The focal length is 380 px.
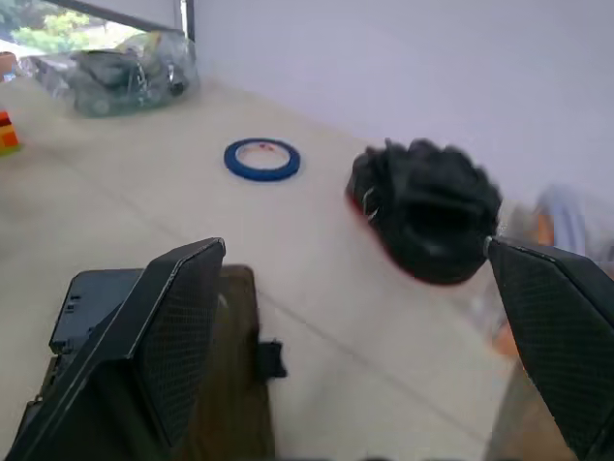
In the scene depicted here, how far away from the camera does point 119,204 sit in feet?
1.553

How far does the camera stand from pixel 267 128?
70.2 cm

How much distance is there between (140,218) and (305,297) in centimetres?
22.5

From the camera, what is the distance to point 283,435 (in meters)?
0.286

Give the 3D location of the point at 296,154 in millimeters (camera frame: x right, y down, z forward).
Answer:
(-16, -124, 622)

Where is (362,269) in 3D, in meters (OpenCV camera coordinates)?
(0.065, 0.046, 0.447)

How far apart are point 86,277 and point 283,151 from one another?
1.208ft

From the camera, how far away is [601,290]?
6.8cm

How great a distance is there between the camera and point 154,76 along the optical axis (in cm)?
66.0

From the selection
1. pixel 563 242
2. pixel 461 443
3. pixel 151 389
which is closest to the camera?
pixel 151 389

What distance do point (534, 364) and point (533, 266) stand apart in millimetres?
21

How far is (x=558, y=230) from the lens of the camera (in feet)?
1.503

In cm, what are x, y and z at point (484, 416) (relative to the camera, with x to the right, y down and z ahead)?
(15.3, 16.0, 32.7)

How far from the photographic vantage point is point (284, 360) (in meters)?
0.338

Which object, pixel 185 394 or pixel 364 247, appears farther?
pixel 364 247

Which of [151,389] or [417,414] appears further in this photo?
[417,414]

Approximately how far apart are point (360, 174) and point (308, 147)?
204mm

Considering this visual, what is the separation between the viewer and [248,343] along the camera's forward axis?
0.338 metres

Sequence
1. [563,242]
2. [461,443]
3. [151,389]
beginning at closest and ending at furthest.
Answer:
[151,389] → [461,443] → [563,242]

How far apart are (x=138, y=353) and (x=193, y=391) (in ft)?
0.076

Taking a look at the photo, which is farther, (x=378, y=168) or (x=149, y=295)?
(x=378, y=168)

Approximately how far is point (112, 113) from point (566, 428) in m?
0.748

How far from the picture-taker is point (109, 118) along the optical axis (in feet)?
2.106
